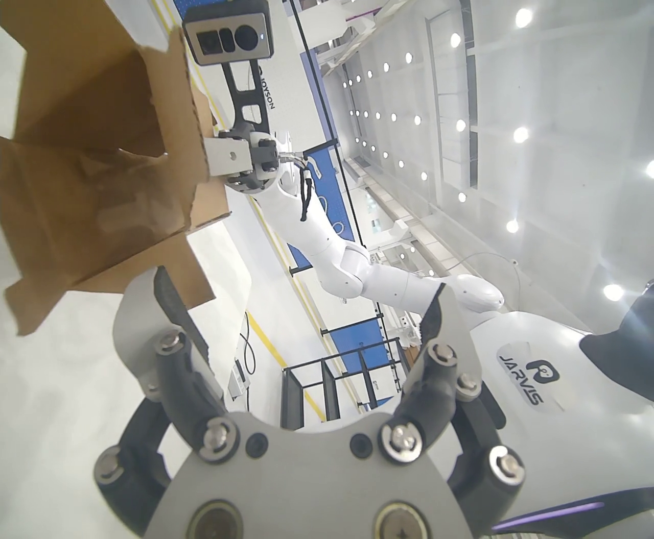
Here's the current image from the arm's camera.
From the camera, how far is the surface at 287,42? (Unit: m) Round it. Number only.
2.2
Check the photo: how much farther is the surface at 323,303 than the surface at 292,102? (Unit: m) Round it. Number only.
1.4
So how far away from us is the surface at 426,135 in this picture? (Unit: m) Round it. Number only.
4.7
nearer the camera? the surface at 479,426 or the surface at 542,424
surface at 479,426
